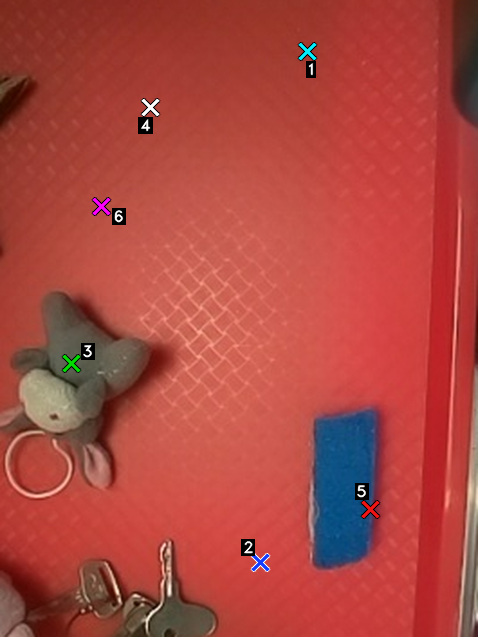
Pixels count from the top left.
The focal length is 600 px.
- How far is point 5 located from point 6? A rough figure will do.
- 20 centimetres
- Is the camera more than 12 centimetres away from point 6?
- Yes
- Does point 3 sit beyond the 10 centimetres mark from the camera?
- Yes
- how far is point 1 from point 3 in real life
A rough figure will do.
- 19 centimetres
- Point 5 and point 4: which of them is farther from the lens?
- Point 4
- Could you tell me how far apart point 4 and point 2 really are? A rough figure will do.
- 23 centimetres
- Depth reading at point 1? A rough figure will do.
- 30 centimetres
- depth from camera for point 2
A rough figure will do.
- 28 centimetres
